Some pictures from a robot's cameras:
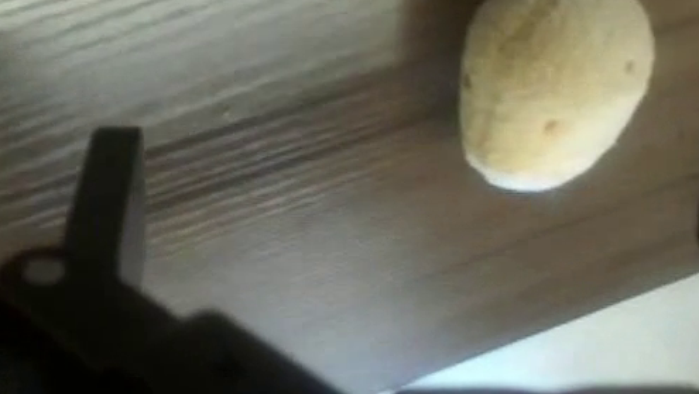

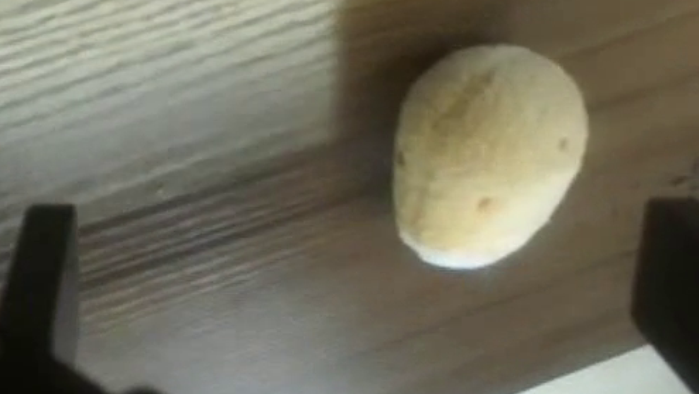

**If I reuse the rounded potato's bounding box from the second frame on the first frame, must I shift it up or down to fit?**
Up

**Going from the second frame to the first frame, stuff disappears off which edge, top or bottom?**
Top

